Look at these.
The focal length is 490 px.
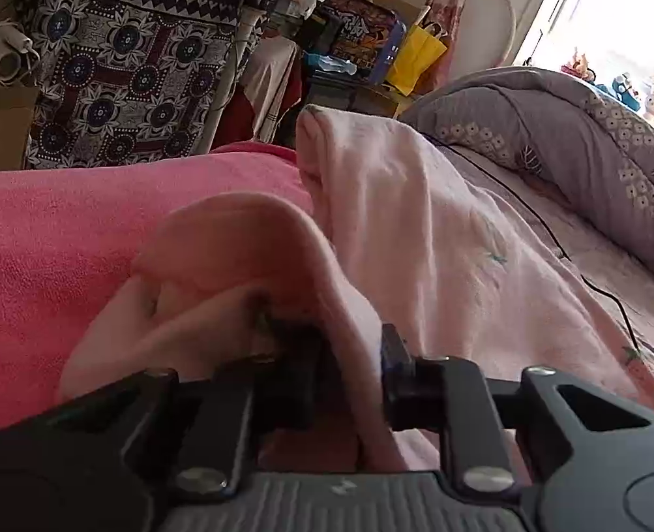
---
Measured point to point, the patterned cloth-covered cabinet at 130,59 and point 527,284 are 112.1 cm apart.
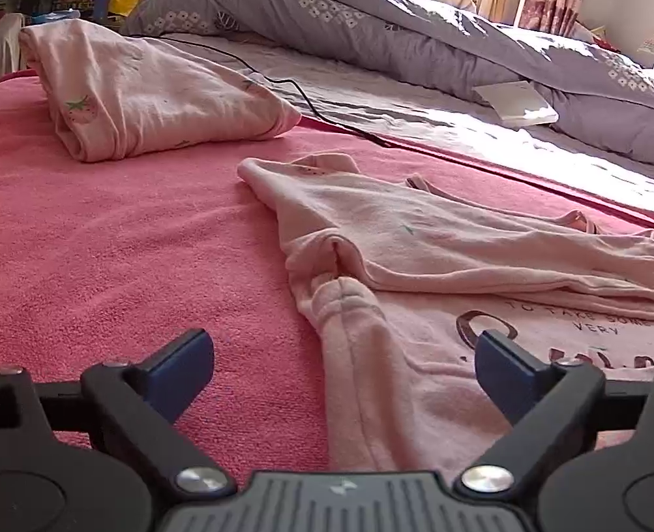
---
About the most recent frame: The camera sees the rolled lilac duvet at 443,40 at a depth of 95.2 cm.
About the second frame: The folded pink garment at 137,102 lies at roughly 34.5 cm from the camera.
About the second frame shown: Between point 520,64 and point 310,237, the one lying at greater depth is point 520,64.
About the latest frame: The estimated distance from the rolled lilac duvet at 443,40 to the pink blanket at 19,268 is 98.9 cm.
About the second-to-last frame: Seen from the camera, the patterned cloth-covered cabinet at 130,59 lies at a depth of 104.6 cm.
